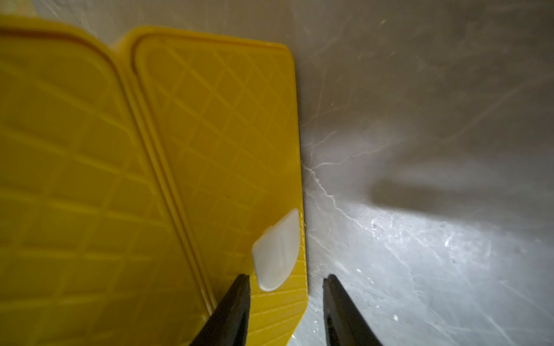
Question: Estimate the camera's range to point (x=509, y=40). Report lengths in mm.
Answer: 60

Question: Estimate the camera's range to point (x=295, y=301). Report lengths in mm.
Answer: 149

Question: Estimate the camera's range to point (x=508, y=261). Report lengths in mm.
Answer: 80

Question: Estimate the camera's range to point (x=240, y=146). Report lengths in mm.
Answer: 82

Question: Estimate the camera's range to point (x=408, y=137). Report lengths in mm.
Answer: 85

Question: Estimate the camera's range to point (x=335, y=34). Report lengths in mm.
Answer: 87

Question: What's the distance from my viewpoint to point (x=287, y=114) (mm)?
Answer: 102

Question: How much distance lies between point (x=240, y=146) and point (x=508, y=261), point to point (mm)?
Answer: 120

